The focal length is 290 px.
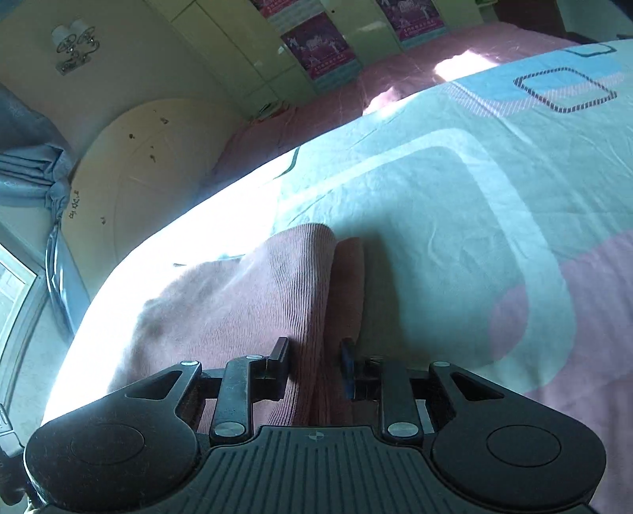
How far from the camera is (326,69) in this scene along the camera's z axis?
6.003 feet

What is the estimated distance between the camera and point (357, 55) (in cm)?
172.0

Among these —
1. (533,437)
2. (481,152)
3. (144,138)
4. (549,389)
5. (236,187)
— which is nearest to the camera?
(533,437)

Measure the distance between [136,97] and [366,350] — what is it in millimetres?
1715

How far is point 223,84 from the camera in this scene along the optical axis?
1939 mm

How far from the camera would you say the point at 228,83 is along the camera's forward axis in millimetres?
1929

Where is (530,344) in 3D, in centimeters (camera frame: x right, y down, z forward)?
(10.5, 3.4, 11.5)

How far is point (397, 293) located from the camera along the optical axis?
0.180 metres

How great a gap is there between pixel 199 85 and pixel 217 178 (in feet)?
3.161

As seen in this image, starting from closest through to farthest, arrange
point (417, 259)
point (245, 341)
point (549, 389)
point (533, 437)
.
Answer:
point (533, 437) → point (549, 389) → point (245, 341) → point (417, 259)

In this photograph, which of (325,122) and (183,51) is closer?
(325,122)

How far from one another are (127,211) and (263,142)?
0.804m

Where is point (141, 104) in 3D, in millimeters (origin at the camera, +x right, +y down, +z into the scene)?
(-915, -884, 1153)

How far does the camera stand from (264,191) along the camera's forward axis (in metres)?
0.382

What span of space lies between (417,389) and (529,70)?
40.4cm

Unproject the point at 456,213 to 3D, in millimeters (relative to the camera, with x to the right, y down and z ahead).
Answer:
(97, -42, 187)

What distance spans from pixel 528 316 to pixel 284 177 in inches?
13.03

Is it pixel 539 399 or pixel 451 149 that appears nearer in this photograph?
pixel 539 399

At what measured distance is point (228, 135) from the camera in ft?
5.807

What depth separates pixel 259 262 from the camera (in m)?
0.199

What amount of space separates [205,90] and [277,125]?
73.1 centimetres

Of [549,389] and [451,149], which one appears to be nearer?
[549,389]

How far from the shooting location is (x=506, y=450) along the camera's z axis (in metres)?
0.044
